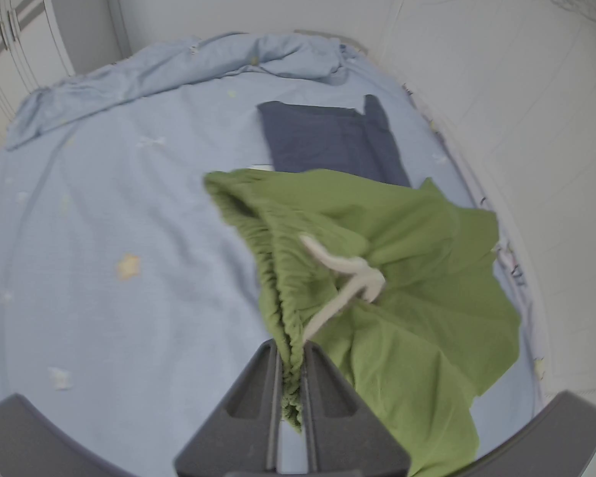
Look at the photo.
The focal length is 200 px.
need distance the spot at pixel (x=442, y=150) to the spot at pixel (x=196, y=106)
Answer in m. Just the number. 0.592
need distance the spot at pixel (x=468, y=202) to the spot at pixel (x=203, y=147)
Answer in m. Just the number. 0.527
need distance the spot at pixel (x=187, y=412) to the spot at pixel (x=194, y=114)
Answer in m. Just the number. 0.480
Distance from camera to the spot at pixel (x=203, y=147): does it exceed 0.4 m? Nope
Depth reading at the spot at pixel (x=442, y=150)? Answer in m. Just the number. 0.421
